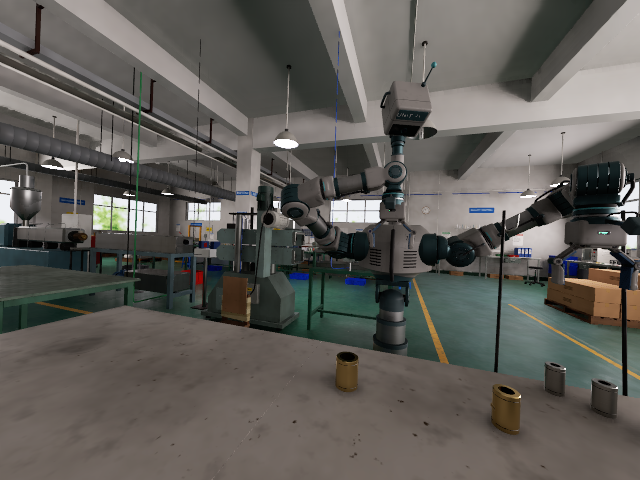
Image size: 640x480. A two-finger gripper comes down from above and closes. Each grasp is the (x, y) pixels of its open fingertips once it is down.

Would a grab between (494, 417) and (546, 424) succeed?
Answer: No

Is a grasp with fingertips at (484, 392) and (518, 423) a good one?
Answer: Yes

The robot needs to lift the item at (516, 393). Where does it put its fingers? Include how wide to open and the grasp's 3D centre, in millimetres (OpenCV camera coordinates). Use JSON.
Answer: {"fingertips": [[485, 398], [527, 414]], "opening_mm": 65, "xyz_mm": [359, 323, 462]}

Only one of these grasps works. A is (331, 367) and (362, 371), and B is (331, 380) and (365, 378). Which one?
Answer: A

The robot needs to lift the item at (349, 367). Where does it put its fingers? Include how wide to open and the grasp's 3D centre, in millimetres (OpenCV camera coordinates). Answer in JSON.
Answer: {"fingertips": [[331, 368], [362, 371]], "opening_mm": 74, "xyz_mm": [64, 311, 572]}

